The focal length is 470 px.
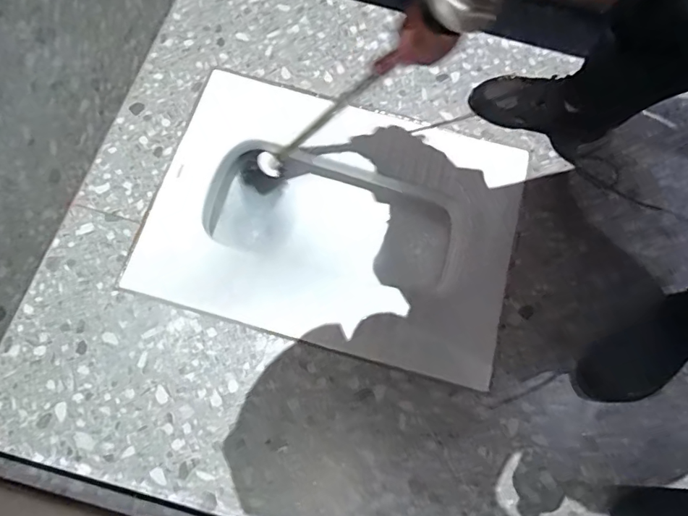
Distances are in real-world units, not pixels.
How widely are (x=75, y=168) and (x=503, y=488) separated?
2.618 ft

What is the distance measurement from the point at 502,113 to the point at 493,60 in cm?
13.4

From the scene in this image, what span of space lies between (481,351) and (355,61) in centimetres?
56.3

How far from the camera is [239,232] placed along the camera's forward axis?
3.045ft

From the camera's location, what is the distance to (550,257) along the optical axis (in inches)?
30.23

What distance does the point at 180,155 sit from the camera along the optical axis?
2.604ft

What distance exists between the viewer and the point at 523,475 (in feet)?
2.162

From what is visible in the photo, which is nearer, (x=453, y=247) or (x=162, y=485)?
(x=162, y=485)

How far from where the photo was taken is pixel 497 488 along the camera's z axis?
651 millimetres

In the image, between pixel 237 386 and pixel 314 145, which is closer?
pixel 237 386

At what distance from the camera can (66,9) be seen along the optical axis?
63.6 centimetres

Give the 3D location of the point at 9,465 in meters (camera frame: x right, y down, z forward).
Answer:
(-0.449, 0.278, 0.632)

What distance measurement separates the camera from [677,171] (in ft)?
2.685

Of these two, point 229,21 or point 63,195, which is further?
point 229,21

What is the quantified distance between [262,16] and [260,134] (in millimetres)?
252

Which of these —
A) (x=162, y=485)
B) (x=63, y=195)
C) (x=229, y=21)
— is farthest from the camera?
(x=229, y=21)

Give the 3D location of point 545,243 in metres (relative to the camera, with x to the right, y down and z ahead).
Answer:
(0.332, -0.024, 0.779)

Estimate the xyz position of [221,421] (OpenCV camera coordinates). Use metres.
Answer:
(-0.173, 0.231, 0.666)

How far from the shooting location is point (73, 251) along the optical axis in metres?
0.734

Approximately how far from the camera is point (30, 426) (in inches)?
25.56

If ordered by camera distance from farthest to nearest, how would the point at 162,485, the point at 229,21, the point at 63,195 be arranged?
the point at 229,21 > the point at 63,195 > the point at 162,485

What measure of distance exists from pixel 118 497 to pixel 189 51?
73.1 centimetres

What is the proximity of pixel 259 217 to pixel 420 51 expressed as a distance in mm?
496
